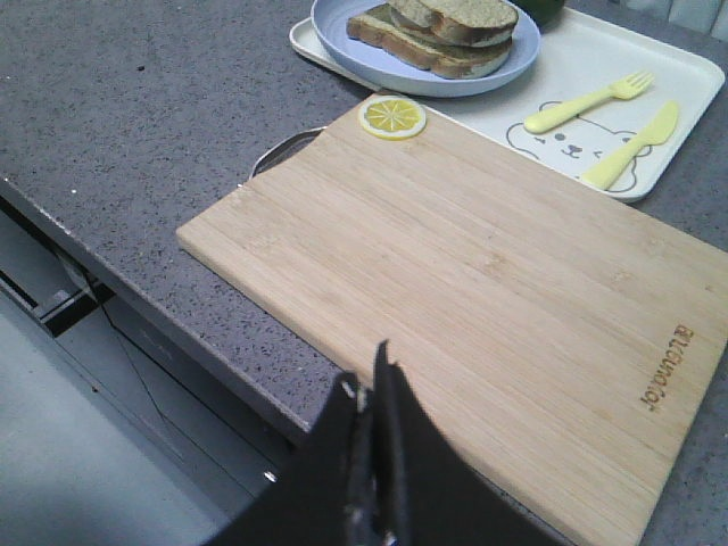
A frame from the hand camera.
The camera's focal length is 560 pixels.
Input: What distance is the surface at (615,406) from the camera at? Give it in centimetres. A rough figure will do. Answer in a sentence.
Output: From the lens, the surface at (615,406) is about 32 centimetres away.
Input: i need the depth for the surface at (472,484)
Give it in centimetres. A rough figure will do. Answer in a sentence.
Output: The distance between the camera and the surface at (472,484) comes out to 7 centimetres.
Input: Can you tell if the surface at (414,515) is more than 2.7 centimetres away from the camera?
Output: Yes.
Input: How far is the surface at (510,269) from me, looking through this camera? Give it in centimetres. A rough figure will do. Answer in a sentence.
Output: Along the camera's viewing axis, the surface at (510,269) is 38 centimetres out.
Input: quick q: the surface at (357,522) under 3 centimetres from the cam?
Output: No.
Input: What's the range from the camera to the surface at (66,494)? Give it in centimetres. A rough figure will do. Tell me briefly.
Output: The depth of the surface at (66,494) is 106 centimetres.
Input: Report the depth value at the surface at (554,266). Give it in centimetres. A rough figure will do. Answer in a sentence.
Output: Seen from the camera, the surface at (554,266) lies at a depth of 38 centimetres.
